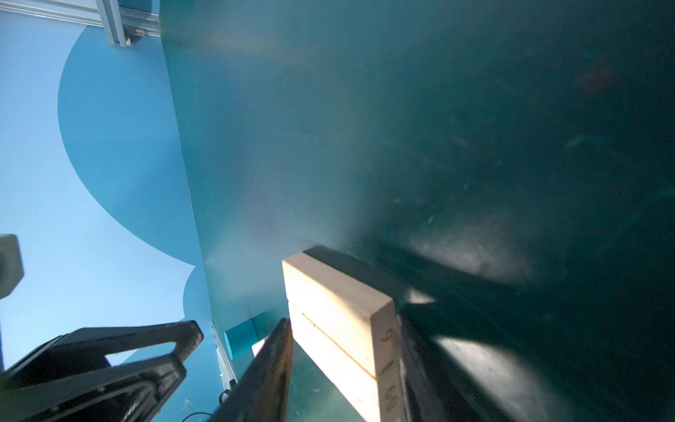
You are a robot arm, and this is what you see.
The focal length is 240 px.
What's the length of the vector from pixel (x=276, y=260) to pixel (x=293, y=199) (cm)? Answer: 6.5 cm
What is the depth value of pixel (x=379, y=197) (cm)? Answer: 9.2 cm
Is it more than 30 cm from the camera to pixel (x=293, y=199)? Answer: No
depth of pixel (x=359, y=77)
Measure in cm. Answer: 9.0 cm
